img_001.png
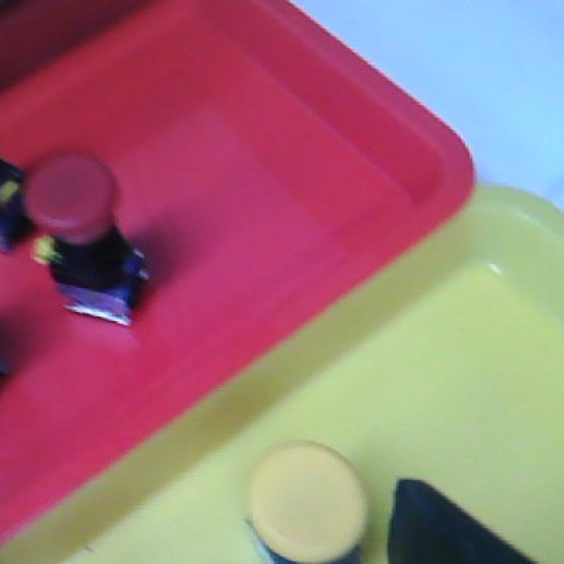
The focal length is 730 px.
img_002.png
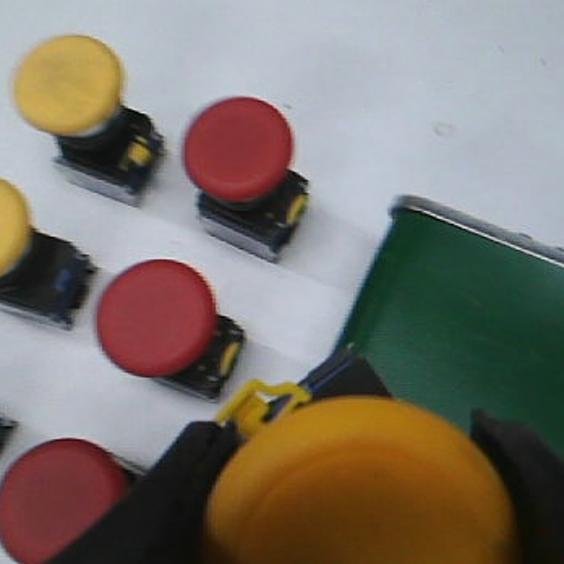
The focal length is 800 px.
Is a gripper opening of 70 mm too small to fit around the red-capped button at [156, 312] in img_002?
No.
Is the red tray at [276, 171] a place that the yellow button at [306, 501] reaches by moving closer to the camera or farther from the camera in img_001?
Farther.
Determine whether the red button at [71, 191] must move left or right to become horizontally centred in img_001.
Right.
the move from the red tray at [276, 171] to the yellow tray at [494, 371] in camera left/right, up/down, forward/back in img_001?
91 mm right / 106 mm down / 65 mm back.
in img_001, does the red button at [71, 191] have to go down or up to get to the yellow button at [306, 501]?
Down.
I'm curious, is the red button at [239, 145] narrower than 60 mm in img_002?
Yes.
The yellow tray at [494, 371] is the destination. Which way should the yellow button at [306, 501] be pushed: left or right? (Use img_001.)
Right.
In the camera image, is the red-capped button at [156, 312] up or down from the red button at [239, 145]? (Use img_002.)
Down.
